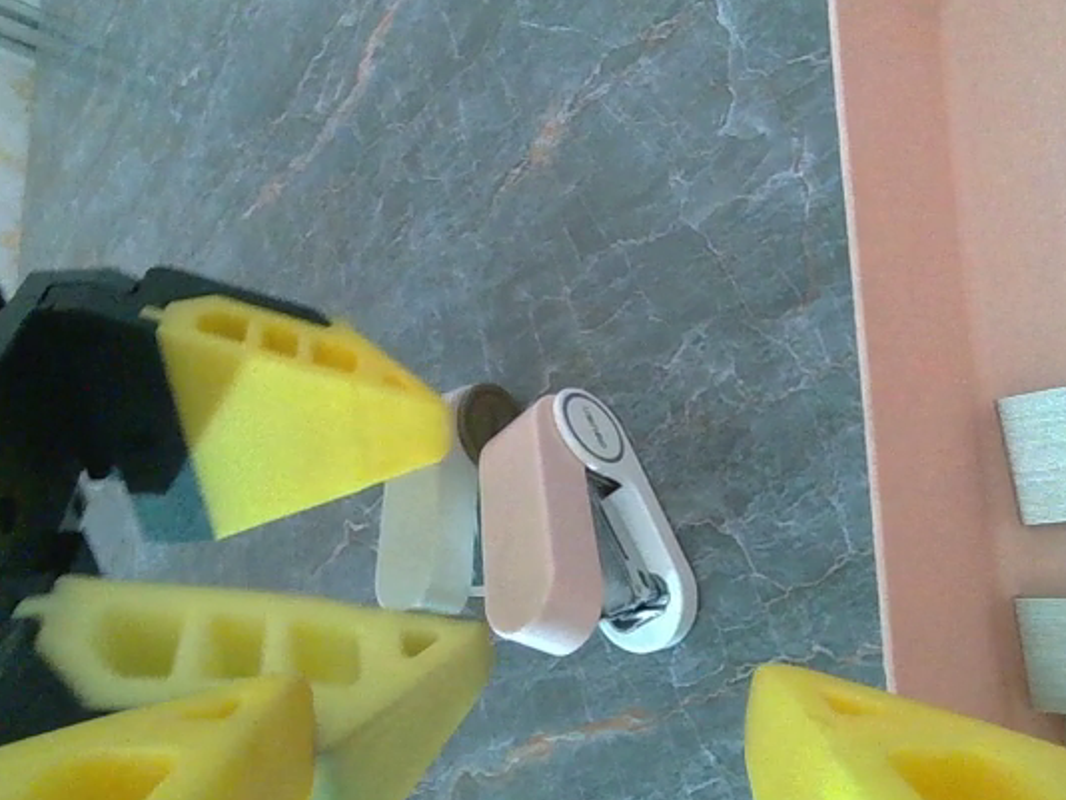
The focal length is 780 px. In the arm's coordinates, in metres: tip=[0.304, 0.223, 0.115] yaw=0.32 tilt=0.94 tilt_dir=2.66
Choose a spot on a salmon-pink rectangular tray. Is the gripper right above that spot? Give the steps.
Salmon-pink rectangular tray: at (997, 60)
Where the gripper would land: (852, 630)
Gap right in the image ≈ 0.038 m
Gap up in the image ≈ 0.113 m
Image right, in the arm's axes = (cos(yaw), sin(yaw)) = (cos(0.32), sin(0.32)) = (0.949, 0.315)
Image up, in the arm's axes = (-sin(yaw), cos(yaw)) = (-0.315, 0.949)
Move = gap right × image right + gap up × image up = 0.038 × (0.949, 0.315) + 0.113 × (-0.315, 0.949) = (0.000, 0.119) m
Target = tip + move = (0.304, 0.223) + (0.000, 0.119) = (0.304, 0.342) m
Length of the move = √(0.000² + 0.119²) = 0.119 m
Lined up (within 0.02 m)? 0.119 ≥ 0.02, so no
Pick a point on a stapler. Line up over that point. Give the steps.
Stapler: at (581, 553)
Where the gripper would land: (852, 630)
Gap right in the image ≈ -0.042 m
Gap up in the image ≈ 0.016 m
Image right, in the arm's axes = (cos(yaw), sin(yaw)) = (cos(0.32), sin(0.32)) = (0.949, 0.315)
Image up, in the arm's axes = (-sin(yaw), cos(yaw)) = (-0.315, 0.949)
Move = gap right × image right + gap up × image up = -0.042 × (0.949, 0.315) + 0.016 × (-0.315, 0.949) = (-0.045, 0.002) m
Target = tip + move = (0.304, 0.223) + (-0.045, 0.002) = (0.259, 0.225) m
Length of the move = √((-0.045)² + 0.002²) = 0.045 m
Already lined up (within 0.02 m)? 0.045 ≥ 0.02, so no
